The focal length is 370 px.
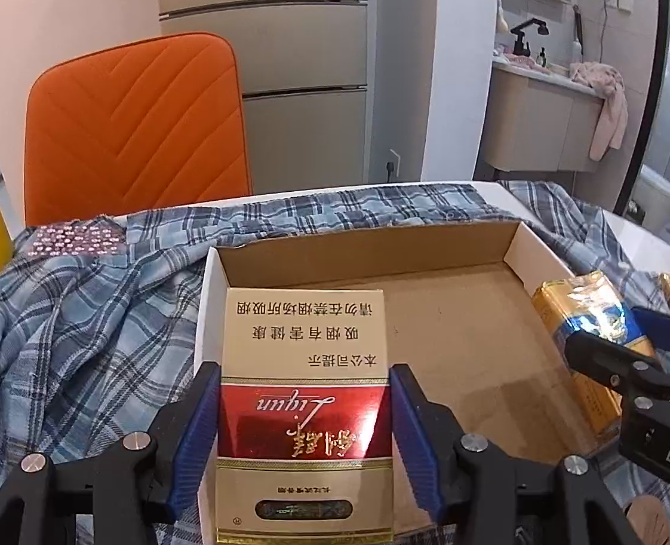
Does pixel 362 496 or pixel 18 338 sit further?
pixel 18 338

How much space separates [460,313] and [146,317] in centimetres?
21.8

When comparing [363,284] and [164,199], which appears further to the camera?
[164,199]

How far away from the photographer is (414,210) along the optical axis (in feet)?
1.13

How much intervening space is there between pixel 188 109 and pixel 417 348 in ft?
1.20

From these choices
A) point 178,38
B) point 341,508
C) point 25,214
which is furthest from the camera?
point 25,214

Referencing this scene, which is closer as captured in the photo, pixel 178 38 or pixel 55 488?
pixel 55 488

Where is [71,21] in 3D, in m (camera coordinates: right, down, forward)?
(-0.926, -0.929, 0.838)

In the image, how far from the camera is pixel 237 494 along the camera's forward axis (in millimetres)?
92

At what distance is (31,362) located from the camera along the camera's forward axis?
15.5 centimetres

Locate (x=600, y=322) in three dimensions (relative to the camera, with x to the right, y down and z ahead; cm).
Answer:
(14.0, 2.5, 15.4)

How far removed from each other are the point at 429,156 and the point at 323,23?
1.920ft

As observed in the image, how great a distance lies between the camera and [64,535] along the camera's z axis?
0.04 meters

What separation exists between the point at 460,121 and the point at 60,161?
115.3 cm

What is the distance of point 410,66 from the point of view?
1.10 m

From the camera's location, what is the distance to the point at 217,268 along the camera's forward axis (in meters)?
0.22

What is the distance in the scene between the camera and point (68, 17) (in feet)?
2.69

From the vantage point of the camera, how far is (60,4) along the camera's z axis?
773 mm

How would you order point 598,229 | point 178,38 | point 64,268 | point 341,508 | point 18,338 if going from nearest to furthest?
point 341,508
point 18,338
point 64,268
point 598,229
point 178,38

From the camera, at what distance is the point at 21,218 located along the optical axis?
3.976 feet

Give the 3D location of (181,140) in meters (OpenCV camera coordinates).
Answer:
(-0.182, -0.162, 0.397)

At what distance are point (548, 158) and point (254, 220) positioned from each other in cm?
150.0

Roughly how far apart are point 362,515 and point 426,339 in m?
0.15
